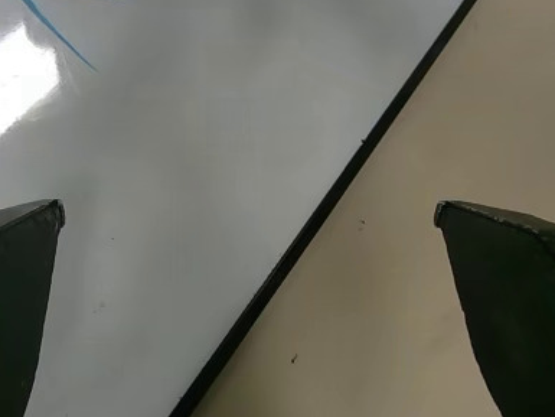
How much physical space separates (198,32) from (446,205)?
0.087 metres

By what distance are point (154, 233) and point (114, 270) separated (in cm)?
1.4

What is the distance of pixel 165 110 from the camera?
5.90 inches

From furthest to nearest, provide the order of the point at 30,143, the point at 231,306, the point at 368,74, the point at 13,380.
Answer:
the point at 368,74
the point at 231,306
the point at 30,143
the point at 13,380

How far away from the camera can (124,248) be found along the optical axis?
14.1 cm

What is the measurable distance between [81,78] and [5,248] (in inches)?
3.06

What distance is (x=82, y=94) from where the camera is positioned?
13.9 cm

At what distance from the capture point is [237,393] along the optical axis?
0.154 meters

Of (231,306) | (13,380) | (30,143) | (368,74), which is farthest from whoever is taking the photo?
(368,74)

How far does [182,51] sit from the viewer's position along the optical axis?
0.506 ft

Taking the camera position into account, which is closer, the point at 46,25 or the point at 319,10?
the point at 46,25

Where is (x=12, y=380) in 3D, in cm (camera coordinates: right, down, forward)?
(-3.6, 2.3, 7.4)

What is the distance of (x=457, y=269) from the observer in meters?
0.105

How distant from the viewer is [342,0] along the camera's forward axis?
7.30 inches

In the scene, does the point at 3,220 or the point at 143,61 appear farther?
the point at 143,61

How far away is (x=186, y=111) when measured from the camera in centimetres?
15.3

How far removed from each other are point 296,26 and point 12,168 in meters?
0.095

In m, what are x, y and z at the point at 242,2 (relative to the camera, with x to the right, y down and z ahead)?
(-0.010, -0.062, 0.166)

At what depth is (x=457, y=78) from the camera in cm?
21.2

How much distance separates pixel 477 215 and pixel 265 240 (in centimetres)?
7.4

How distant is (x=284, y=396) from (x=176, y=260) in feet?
0.159

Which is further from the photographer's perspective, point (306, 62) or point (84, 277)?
point (306, 62)

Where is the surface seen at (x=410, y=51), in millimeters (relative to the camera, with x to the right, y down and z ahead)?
(45, -54, 198)
